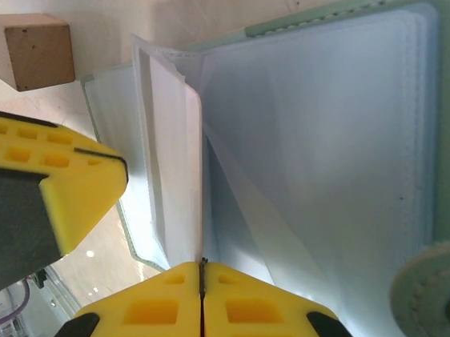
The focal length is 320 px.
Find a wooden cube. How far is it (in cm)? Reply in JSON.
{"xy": [29, 48], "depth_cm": 14.4}
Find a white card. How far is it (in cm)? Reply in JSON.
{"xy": [178, 152], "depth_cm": 9.2}
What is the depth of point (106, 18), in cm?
13.1
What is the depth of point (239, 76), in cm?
9.5
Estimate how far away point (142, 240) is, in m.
0.176
